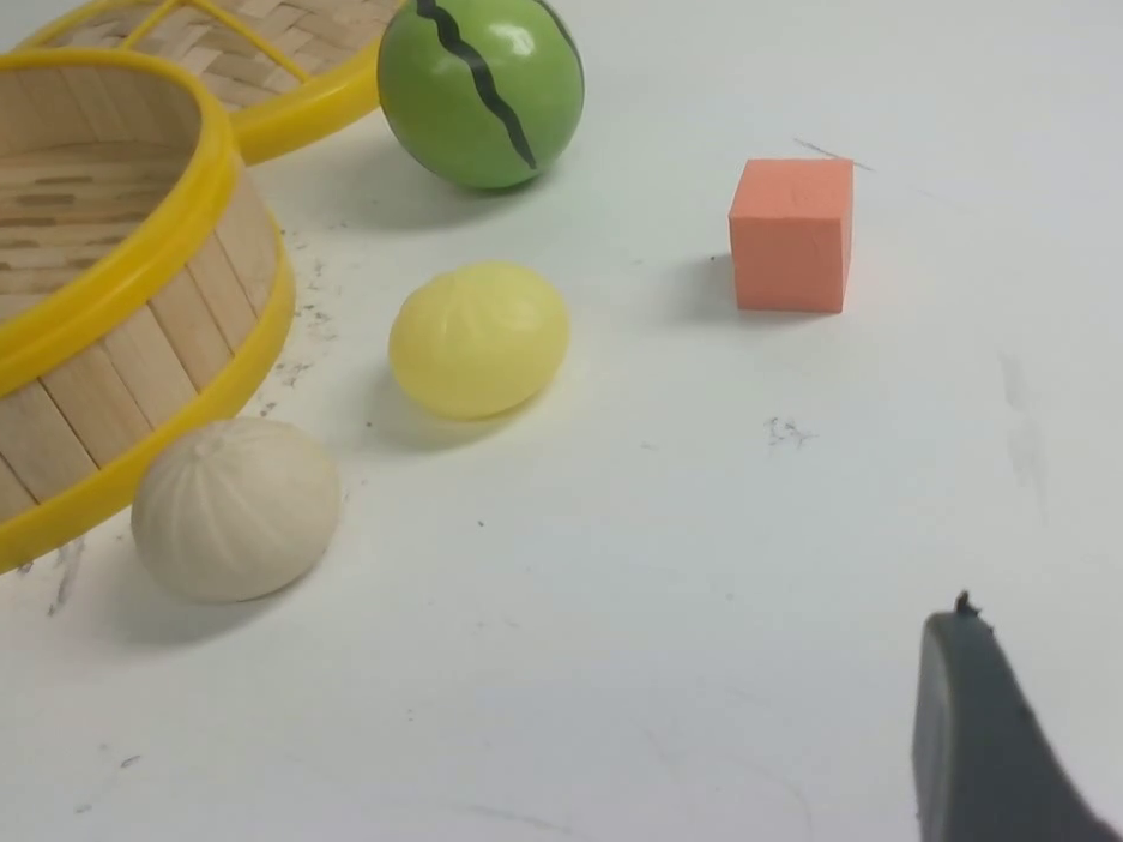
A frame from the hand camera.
Prompt: Quick check: width of the yellow bun (millimetres)? No need to be exact. Leave out the unit.
Response: 53

Prompt: Can I get the width of the orange cube (millimetres)? No need to be exact. Leave out the unit.
Response: 35

Prompt: Can you tell me whether the green watermelon ball or the orange cube is closer to the camera?
Response: orange cube

